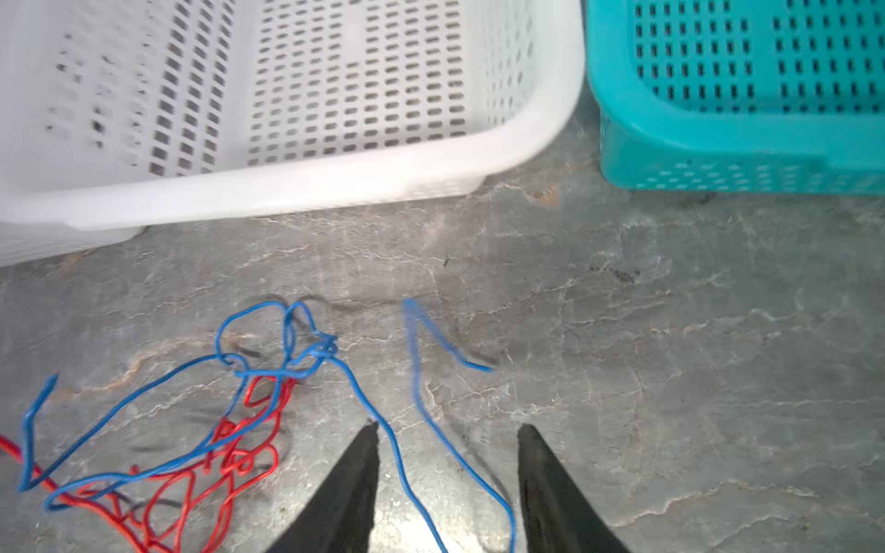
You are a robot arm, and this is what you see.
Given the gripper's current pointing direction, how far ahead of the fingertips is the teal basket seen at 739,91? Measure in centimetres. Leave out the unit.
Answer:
15.5
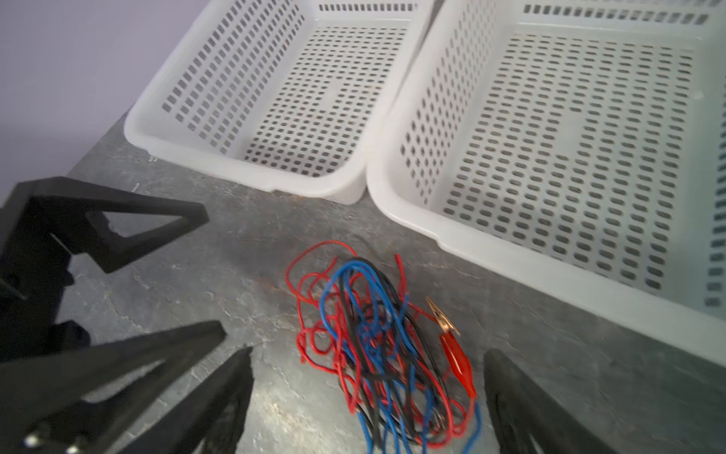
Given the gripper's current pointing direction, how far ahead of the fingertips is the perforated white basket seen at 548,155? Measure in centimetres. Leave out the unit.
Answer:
18.4
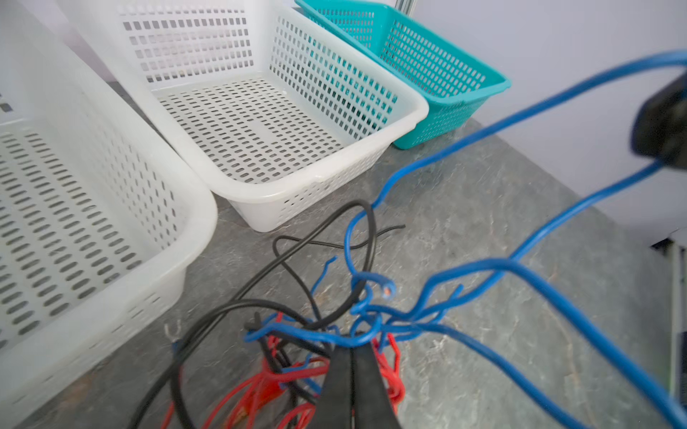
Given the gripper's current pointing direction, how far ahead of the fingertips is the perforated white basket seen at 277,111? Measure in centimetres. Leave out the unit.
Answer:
34.6
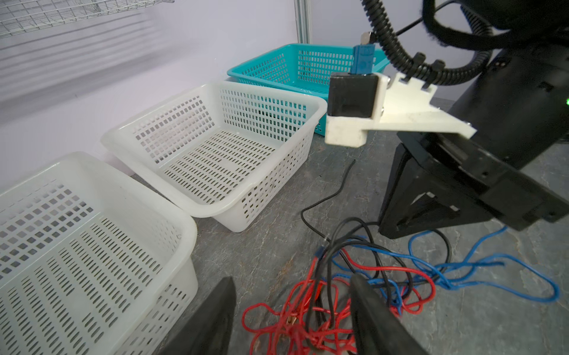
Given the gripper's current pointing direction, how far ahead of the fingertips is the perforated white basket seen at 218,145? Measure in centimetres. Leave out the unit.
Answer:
38.7
